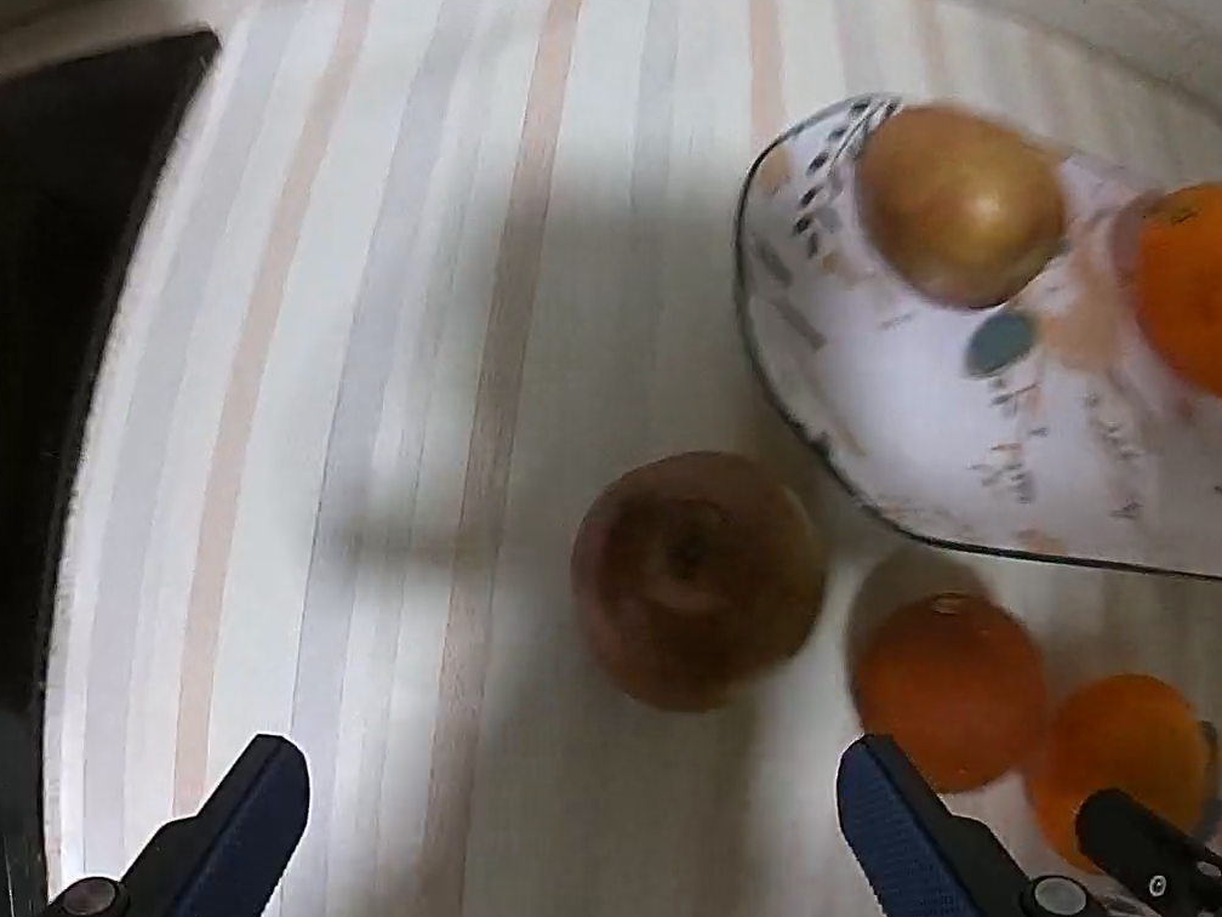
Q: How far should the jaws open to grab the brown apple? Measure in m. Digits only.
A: 0.058
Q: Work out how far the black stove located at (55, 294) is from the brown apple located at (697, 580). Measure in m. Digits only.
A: 0.247
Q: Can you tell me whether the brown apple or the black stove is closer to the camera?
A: brown apple
